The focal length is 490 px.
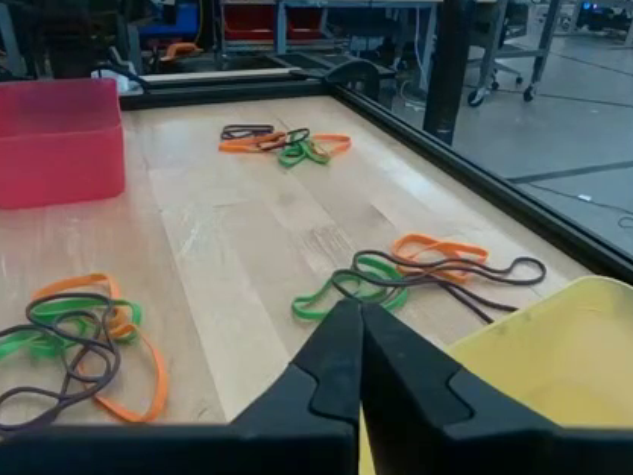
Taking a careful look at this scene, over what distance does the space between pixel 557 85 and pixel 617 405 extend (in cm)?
455.3

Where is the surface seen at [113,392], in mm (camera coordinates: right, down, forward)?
(-110, 83, 265)

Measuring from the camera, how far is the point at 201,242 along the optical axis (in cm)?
39.9

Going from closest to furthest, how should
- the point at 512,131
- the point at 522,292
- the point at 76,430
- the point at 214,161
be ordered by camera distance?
the point at 76,430, the point at 522,292, the point at 214,161, the point at 512,131

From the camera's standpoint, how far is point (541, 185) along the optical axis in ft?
8.702

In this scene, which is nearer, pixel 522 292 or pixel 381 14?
pixel 522 292

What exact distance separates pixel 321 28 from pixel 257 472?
14.857 feet

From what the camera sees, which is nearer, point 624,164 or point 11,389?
point 11,389

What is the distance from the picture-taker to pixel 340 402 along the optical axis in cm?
6.3

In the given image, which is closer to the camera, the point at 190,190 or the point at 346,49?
the point at 190,190

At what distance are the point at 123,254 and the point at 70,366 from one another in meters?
0.120

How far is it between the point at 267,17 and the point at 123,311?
4139 millimetres

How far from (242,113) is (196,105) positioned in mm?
73

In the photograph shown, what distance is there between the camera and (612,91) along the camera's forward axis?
4.056 m

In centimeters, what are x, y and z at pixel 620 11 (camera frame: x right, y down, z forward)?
(301.5, -224.8, 487.8)

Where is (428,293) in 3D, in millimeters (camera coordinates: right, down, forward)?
(80, 40, 354)

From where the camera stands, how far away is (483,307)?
1.129ft

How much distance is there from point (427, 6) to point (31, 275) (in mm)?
4399

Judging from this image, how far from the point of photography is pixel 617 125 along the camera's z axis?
3577mm

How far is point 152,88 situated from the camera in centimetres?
72.7

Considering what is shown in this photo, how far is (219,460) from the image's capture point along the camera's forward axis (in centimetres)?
3.6

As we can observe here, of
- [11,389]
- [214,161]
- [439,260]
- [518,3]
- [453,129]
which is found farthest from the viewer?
[518,3]

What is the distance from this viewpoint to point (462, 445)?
0.174ft
